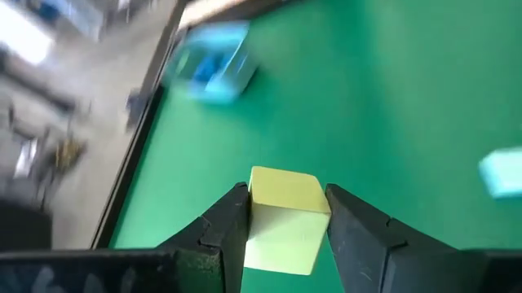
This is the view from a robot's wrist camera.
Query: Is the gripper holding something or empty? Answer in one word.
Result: Holding
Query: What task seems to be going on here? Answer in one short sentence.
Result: A gripper is picking up or moving a pale yellow block over a green surface.
Query: The yellow cube near (280, 216): how wide?
Result: 2.7 cm.
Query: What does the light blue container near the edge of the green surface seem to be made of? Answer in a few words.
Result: Translucent blue plastic
Query: Along whichever side is longest, how long is the yellow cube near (280, 216)?
Result: 4.0 cm.
